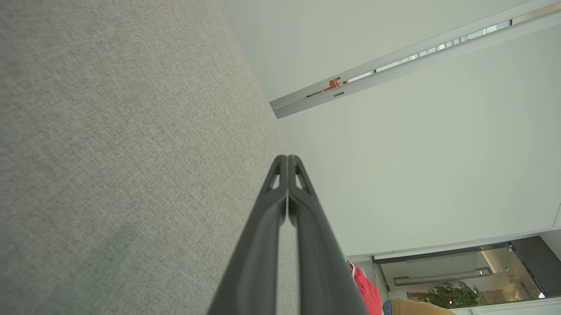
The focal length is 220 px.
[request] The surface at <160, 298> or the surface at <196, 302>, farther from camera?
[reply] The surface at <196, 302>
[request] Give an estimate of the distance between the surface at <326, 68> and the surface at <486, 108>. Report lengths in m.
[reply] ~0.542 meters
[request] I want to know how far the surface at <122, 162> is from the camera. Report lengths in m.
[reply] ~0.143 meters
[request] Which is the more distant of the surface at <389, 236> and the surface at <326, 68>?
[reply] The surface at <389, 236>
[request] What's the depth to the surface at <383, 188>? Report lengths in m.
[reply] ~0.925 meters
